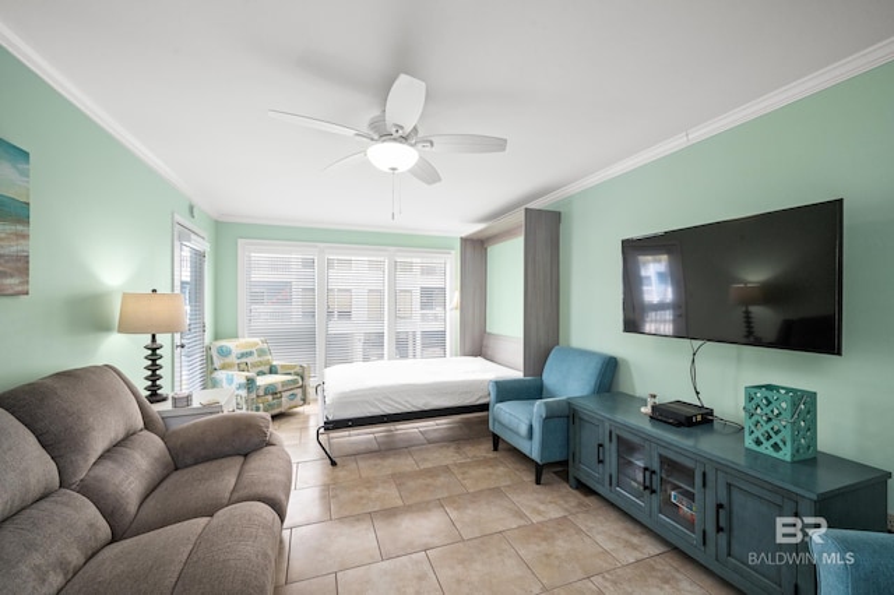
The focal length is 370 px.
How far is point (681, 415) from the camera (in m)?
2.299
